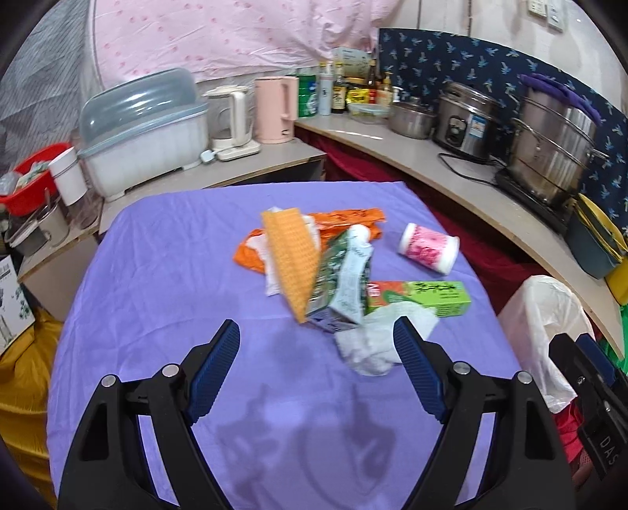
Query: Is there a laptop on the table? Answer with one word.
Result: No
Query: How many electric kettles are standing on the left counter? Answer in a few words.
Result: Two kettles
Query: the depth at pixel (179, 332)? No need to be exact.
Result: Around 10 in.
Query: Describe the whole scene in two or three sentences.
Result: A table draped in a plain cloth stands in a kitchen area, with a small pile of cartons, cloths, a wrapper and a cup on it. Counters behind it hold kettles, bottles, pots and a lidded storage container. Dark gripper jaws reach in from the bottom of the view.
